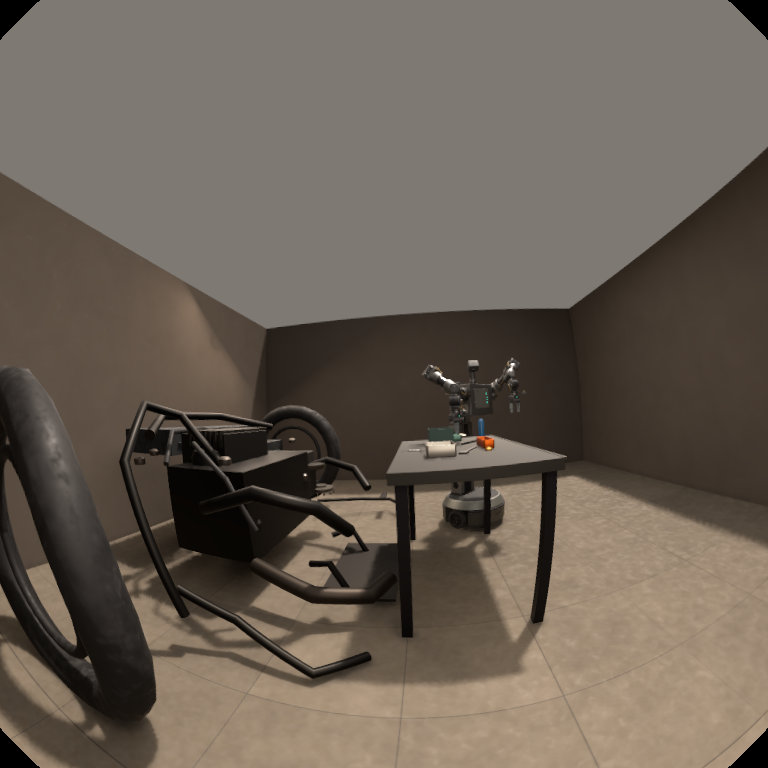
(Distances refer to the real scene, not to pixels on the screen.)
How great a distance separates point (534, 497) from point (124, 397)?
13.673 ft

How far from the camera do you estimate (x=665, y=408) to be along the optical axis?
2410 millimetres

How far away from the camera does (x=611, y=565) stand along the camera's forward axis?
127.1 cm

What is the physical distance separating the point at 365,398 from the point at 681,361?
4.305 metres

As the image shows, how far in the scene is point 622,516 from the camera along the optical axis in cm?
188.7

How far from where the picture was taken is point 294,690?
0.699 m

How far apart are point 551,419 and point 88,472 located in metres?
5.798

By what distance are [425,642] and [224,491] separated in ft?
3.930

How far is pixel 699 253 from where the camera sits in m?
1.609

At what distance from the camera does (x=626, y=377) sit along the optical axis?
3167 millimetres

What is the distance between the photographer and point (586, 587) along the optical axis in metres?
1.151

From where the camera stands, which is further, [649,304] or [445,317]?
[445,317]

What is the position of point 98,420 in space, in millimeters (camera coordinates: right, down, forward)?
(-2316, 296, 1756)

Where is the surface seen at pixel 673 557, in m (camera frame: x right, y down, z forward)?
(1.727, 1.035, 1.061)

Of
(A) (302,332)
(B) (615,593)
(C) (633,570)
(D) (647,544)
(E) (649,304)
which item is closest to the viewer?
(B) (615,593)

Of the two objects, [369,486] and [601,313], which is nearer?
[369,486]

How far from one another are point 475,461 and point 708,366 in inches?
106.60

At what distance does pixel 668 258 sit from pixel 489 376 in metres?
3.138

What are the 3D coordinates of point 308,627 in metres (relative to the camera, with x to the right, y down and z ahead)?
(-0.358, 1.155, 1.128)

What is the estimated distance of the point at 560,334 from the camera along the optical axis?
459.7cm

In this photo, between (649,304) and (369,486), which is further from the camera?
(649,304)

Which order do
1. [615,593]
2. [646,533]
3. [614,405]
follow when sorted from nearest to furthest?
[615,593] < [646,533] < [614,405]

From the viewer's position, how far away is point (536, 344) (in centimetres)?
462.9
